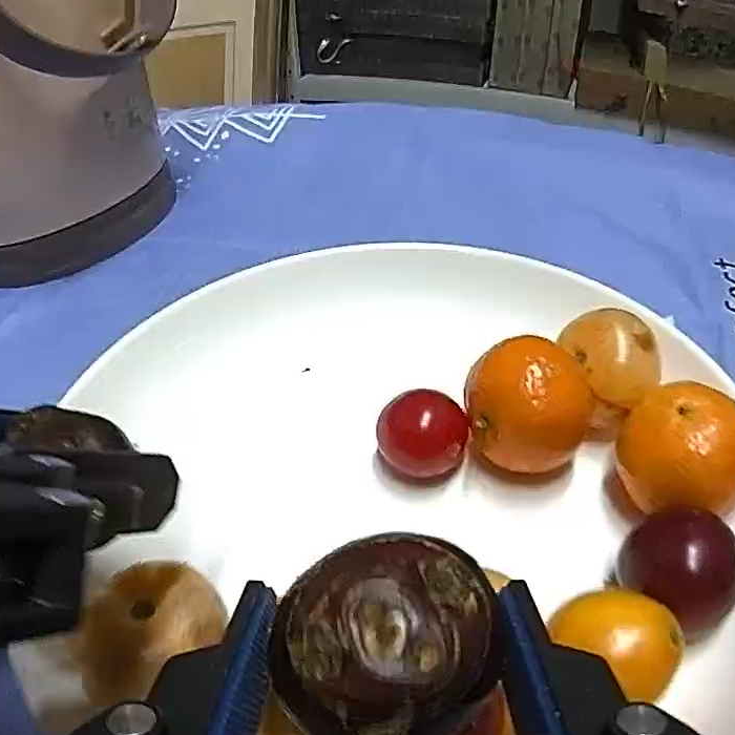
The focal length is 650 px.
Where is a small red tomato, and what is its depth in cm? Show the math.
Pixel: (424, 427)
Opposite edges: (377, 434), (468, 434)
Apparent span = 468 - 377 = 91 px
Actual span ≈ 3.1 cm
Distance from the camera = focal length * actual span / apparent span = 650 * 3.1 / 91 = 22.1 cm
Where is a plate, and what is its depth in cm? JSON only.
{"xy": [261, 380], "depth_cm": 26.3}
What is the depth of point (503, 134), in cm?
43.6
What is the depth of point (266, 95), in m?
1.13
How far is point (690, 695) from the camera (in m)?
0.16
